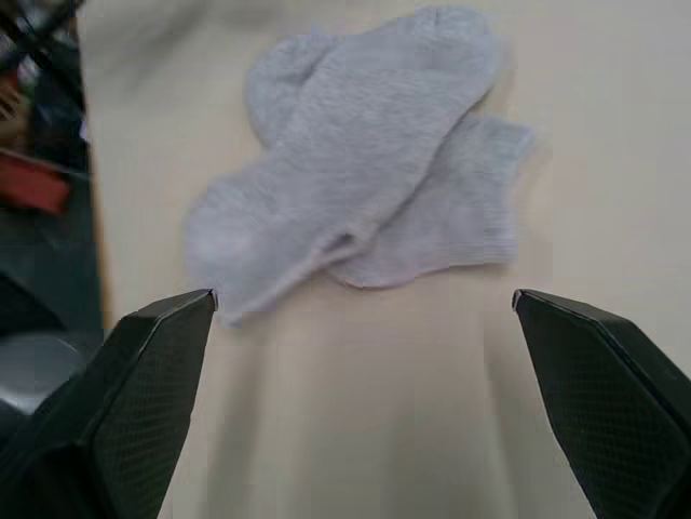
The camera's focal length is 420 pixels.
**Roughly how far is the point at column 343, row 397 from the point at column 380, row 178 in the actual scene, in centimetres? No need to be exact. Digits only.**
8

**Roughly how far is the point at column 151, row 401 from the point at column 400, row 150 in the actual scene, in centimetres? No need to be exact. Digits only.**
14

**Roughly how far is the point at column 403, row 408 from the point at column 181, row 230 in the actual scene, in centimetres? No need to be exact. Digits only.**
13

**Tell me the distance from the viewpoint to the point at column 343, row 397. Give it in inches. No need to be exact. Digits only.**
5

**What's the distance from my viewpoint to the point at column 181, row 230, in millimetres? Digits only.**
193

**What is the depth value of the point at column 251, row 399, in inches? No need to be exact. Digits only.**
6

